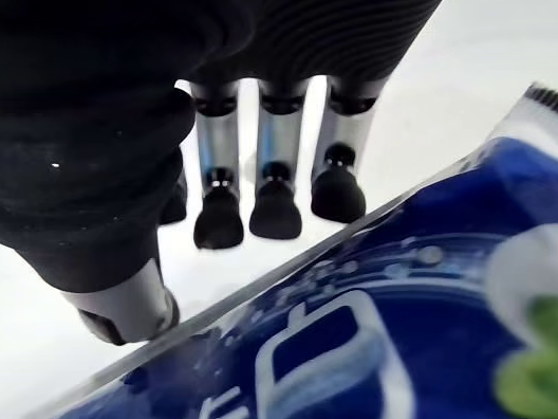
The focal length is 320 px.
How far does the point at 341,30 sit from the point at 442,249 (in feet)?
0.19

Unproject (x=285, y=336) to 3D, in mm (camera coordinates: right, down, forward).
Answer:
(2, 33, 82)

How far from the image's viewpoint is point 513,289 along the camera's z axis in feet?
0.27

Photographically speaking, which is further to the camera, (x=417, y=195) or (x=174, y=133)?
(x=417, y=195)

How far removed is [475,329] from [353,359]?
2.5 centimetres

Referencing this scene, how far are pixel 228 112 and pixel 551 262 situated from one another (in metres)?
0.11

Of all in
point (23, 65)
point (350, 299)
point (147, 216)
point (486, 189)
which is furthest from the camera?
point (486, 189)

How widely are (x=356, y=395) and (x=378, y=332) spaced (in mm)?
16

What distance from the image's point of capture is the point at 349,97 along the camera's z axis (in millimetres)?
110

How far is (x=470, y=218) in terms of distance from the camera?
9.5 centimetres

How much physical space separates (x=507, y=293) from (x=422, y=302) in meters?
0.02

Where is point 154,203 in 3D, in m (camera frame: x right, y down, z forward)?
(-0.023, -0.001, 0.058)

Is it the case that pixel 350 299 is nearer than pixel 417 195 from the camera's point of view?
Yes

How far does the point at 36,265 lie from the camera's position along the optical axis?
0.188 ft

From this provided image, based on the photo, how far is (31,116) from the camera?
1.62 inches

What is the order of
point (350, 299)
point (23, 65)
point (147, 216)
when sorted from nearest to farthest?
1. point (23, 65)
2. point (147, 216)
3. point (350, 299)

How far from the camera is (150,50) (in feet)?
0.15

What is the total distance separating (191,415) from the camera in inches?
2.38

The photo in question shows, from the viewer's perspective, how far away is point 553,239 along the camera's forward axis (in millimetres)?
98

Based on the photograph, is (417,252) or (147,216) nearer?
(147,216)

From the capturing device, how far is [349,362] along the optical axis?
0.07 metres

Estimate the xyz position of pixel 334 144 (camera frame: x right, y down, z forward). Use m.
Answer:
(0.022, -0.026, 0.129)
